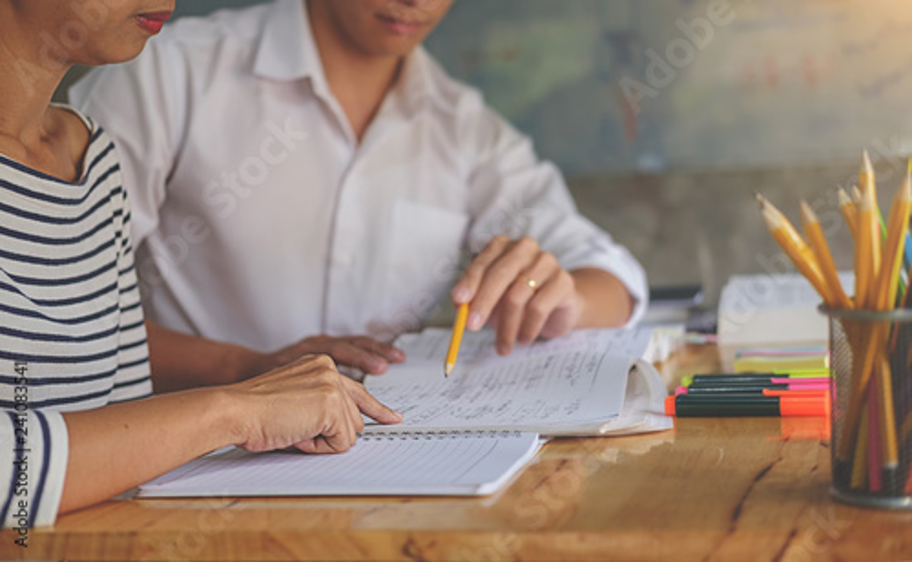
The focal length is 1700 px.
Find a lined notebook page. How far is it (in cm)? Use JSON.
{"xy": [358, 469], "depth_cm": 103.3}
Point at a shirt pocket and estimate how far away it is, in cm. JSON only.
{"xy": [424, 258], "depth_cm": 183.3}
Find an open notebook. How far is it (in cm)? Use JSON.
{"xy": [456, 422], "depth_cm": 113.3}
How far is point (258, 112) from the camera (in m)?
1.73
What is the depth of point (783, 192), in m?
2.30
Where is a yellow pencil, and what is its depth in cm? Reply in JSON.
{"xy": [865, 236], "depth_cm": 94.0}
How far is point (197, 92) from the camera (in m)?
1.69
